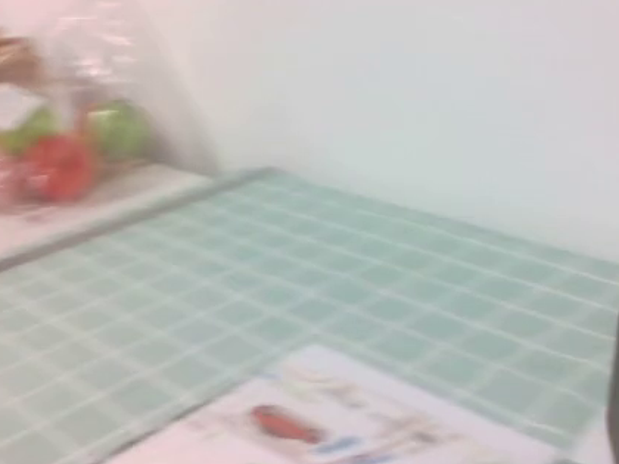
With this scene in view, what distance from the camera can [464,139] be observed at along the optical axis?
76.5 cm

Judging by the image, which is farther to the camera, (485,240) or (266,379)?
(485,240)

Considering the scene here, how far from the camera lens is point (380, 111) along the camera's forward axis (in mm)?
824

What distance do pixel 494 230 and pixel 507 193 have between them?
3.7 centimetres

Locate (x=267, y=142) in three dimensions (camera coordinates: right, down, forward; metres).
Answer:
(-0.046, -0.098, 0.961)

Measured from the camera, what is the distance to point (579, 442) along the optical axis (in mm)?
477

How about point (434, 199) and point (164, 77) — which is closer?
point (434, 199)

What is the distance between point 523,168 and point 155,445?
1.252 feet

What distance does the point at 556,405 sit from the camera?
0.513 m

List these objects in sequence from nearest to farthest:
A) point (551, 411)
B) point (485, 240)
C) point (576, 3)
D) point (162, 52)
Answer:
point (551, 411) < point (576, 3) < point (485, 240) < point (162, 52)

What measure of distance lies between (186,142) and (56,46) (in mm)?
253

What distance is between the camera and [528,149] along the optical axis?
0.721 meters

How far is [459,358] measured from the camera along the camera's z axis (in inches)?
22.69

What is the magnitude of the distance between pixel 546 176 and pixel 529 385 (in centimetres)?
23.5

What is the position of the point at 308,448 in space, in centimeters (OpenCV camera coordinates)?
(0.0, 12.1, 50.1)

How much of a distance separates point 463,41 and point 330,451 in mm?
382

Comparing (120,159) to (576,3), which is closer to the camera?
(576,3)

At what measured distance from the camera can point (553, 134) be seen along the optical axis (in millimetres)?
700

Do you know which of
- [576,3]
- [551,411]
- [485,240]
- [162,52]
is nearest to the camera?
[551,411]

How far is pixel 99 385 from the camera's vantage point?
593mm

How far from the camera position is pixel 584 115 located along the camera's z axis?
0.673 meters

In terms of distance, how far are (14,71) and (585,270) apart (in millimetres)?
670

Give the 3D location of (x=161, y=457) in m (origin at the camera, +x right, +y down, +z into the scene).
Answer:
(-0.083, 0.126, 0.509)
